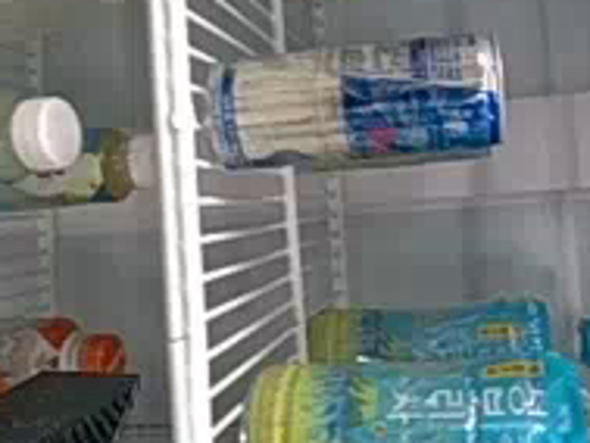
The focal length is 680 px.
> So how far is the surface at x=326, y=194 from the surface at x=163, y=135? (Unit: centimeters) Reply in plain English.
As the crow flies, the surface at x=326, y=194 to the surface at x=163, y=135 is 32.9cm.
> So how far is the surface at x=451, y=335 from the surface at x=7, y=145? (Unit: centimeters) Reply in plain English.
As the crow flies, the surface at x=451, y=335 to the surface at x=7, y=145 is 28.1cm.
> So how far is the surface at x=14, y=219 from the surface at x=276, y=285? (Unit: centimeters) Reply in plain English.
As the crow flies, the surface at x=14, y=219 to the surface at x=276, y=285 is 34.2cm.
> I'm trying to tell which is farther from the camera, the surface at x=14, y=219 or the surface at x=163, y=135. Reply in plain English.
Between the surface at x=14, y=219 and the surface at x=163, y=135, the more distant from the lens is the surface at x=14, y=219.
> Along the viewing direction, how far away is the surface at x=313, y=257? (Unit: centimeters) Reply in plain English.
The camera depth at the surface at x=313, y=257 is 57.5cm.
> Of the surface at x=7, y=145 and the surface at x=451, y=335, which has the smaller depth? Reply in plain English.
Of the two, the surface at x=7, y=145 and the surface at x=451, y=335, the one nearest the camera is the surface at x=7, y=145.
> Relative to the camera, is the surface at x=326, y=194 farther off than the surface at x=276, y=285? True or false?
True
